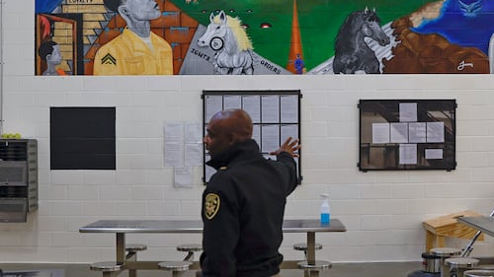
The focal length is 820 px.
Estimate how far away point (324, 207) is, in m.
6.602
